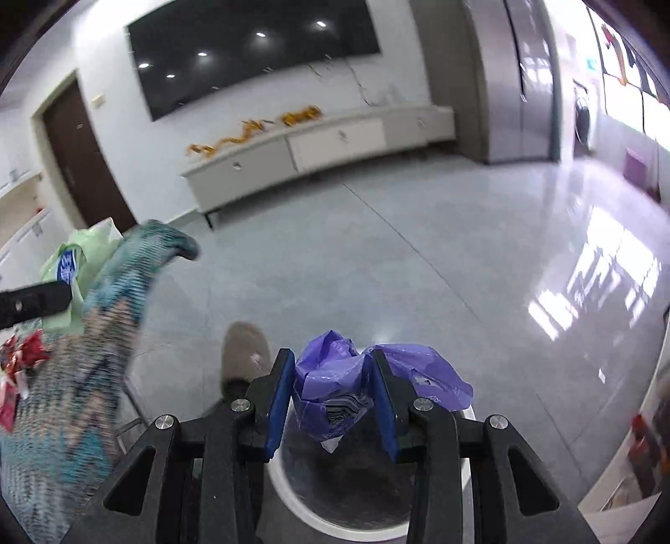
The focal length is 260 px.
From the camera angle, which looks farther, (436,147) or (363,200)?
(436,147)

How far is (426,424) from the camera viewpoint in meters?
0.063

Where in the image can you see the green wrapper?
(71,268)

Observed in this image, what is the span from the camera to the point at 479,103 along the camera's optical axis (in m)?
1.087

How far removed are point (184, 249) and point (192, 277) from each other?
0.822 metres

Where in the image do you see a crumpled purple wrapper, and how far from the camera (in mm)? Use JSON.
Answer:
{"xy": [331, 389], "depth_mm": 97}

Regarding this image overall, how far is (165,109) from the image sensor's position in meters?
1.038

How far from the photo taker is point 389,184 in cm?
134.9

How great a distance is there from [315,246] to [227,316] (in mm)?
442

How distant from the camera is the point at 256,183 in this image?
1.375 m

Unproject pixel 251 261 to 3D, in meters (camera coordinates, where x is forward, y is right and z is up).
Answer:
(1.065, -0.341, 0.128)

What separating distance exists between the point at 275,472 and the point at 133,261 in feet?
1.008

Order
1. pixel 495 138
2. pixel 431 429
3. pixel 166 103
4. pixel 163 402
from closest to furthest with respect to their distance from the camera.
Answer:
pixel 431 429
pixel 163 402
pixel 166 103
pixel 495 138

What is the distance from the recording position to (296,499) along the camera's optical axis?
21.0 cm

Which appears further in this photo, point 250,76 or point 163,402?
point 250,76

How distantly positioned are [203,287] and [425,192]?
1.167 m

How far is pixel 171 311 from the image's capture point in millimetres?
952

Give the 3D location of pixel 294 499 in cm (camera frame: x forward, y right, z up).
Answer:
(21.0, -3.9, -22.5)

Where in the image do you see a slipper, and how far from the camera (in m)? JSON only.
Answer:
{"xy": [242, 355], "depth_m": 0.539}

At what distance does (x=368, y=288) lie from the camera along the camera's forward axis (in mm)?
801
